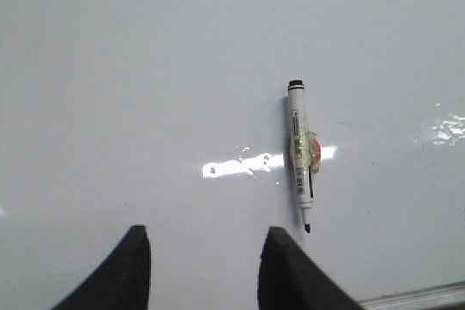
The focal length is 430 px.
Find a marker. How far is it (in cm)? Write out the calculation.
Pixel: (301, 158)
Edge pixels: (295, 80), (305, 230)
Span in pixels = √((305 − 295)² + (230 − 80)²) = 150 px
Physical span ≈ 14.0 cm
Depth = focal length × physical span / span in pixels = 430 × 14.0 / 150 = 40.1 cm
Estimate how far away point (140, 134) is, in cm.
39.9
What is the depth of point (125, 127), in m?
0.40
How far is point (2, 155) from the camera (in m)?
0.39
